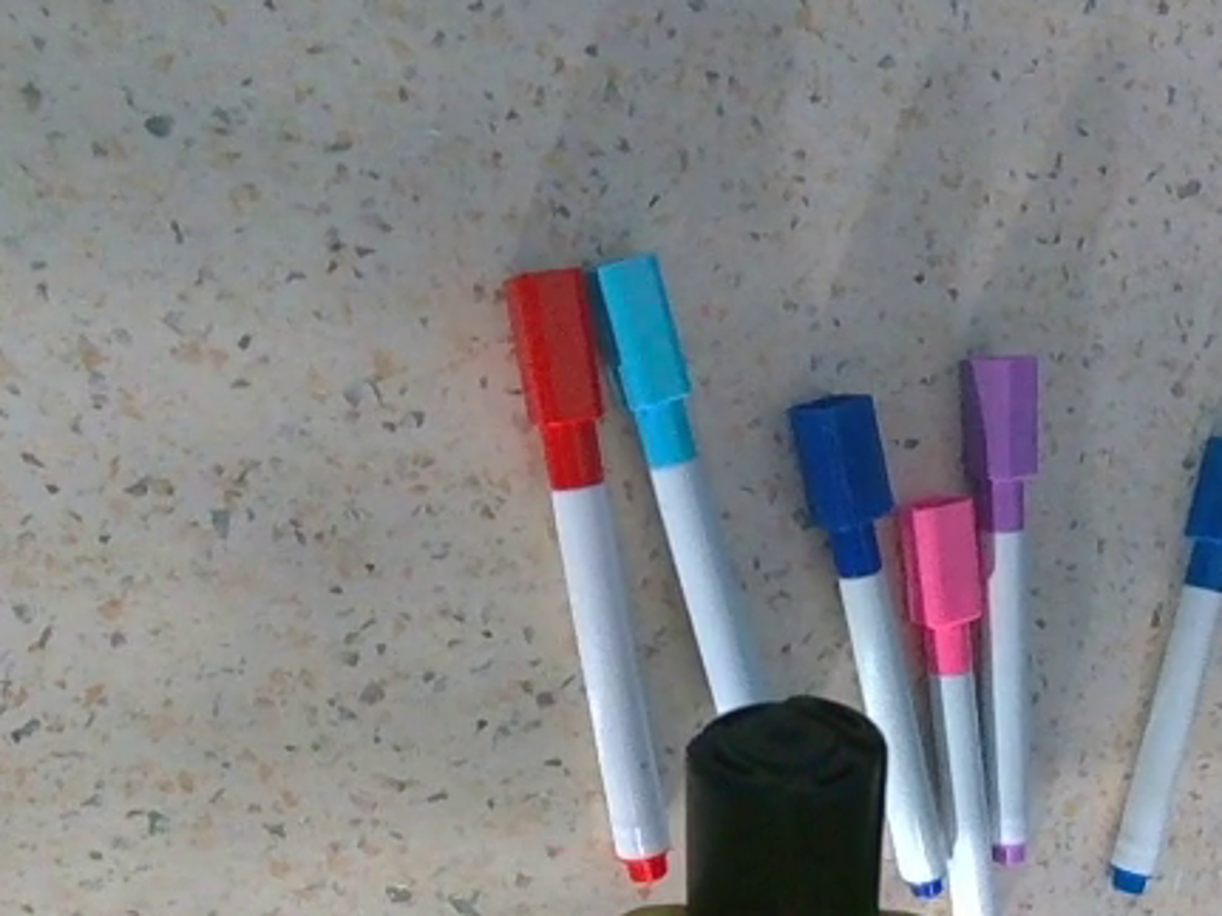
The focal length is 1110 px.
If things can only be pushed rightward in the camera's view, which of the dark blue cap at <832, 426> or the light blue cap at <642, 347> should be pushed to widen the gap between them?

the dark blue cap

If the red cap at <548, 304> and the pink cap at <939, 534> traded places, would the red cap at <548, 304> then be on the left or right of the pink cap at <939, 534> in the photo?

right

Hit the dark blue cap at <832, 426> sideways toward the nearest side edge of the frame. Which way is that, left or right?

right

If the pink cap at <939, 534> is dragged toward the red cap at <548, 304>, which side of the pink cap at <939, 534> leads, left or right?

left

